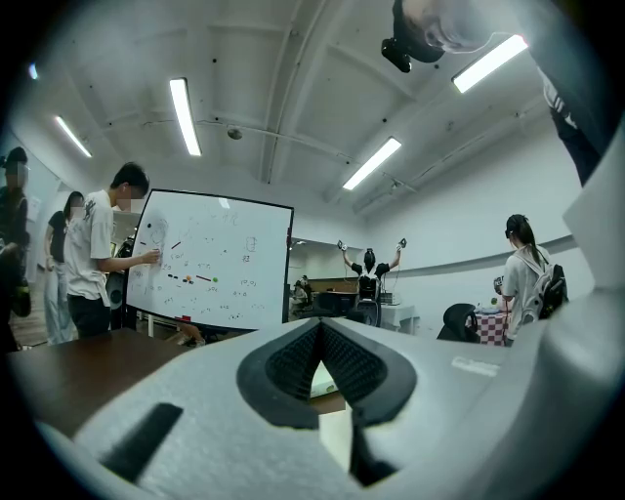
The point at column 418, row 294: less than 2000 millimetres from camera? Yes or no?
No
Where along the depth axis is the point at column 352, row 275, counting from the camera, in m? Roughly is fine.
4.35 metres
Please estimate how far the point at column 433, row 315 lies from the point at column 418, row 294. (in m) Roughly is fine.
0.49 metres
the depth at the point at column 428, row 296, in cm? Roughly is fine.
224 centimetres
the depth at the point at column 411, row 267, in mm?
2618 millimetres
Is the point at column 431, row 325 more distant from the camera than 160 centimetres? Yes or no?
Yes
